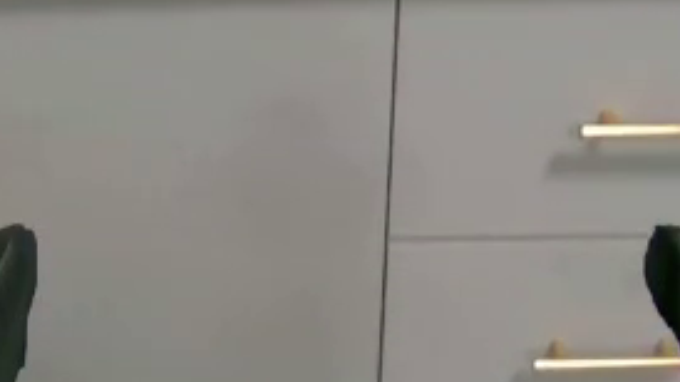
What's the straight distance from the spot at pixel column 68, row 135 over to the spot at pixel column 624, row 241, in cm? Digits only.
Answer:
42.9
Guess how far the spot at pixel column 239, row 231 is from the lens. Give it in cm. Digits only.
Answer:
62.5
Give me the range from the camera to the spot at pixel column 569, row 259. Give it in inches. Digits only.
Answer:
25.8
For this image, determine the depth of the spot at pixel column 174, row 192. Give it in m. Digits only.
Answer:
0.604
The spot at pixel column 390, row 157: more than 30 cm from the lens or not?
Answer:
yes
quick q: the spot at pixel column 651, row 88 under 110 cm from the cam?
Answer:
yes
